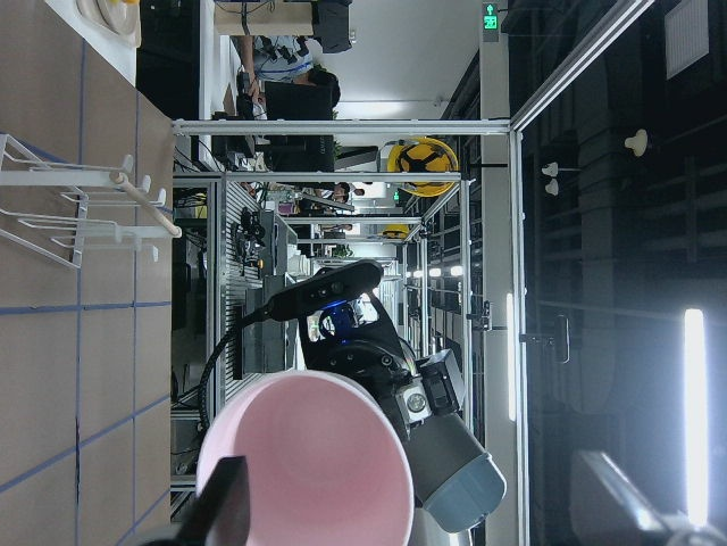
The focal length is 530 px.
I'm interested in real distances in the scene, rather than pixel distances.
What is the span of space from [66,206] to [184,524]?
90.5cm

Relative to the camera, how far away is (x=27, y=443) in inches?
30.24

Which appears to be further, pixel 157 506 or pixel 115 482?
pixel 157 506

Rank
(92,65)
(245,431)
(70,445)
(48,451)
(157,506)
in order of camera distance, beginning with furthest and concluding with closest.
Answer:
1. (157,506)
2. (92,65)
3. (70,445)
4. (48,451)
5. (245,431)

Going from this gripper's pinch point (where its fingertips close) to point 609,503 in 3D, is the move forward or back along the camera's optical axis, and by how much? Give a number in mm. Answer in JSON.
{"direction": "back", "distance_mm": 37}

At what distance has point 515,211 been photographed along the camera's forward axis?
1.46m

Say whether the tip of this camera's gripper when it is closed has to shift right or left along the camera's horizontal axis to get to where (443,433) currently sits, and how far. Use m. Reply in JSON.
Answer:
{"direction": "right", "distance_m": 0.054}

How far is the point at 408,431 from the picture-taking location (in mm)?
312

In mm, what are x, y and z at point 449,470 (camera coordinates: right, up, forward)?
(70, -165, 446)

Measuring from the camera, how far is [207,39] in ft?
6.87

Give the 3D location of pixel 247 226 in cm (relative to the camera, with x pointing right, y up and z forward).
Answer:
(-55.6, 22.4, 245.1)

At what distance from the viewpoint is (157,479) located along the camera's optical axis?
128.3 centimetres

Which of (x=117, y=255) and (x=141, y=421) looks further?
(x=141, y=421)

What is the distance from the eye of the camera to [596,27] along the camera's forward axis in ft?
3.19

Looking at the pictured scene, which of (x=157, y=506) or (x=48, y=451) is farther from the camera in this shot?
(x=157, y=506)

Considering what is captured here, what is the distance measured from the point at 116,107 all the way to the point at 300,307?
35.16 inches

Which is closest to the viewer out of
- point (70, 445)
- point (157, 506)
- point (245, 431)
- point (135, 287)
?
point (245, 431)

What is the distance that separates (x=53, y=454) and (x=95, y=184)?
17.62 inches

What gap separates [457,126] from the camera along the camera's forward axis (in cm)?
141.6

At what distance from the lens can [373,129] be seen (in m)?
1.44

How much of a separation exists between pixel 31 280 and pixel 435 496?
672 mm

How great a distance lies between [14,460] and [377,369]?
2.206 feet

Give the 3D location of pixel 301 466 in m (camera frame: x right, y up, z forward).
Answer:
(-0.029, -0.085, 0.235)

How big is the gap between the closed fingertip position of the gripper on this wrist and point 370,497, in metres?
0.08

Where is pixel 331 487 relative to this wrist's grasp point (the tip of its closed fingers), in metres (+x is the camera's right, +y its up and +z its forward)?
(-0.028, -0.037, 0.073)

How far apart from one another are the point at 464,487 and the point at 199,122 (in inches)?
49.57

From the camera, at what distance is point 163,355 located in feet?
4.34
